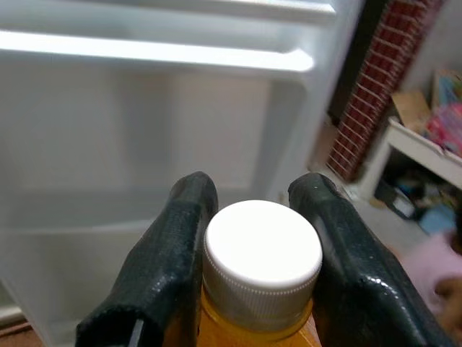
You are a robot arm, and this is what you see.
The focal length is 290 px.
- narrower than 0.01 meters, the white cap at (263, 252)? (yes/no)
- no
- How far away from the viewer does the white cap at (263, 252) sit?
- about 0.066 meters
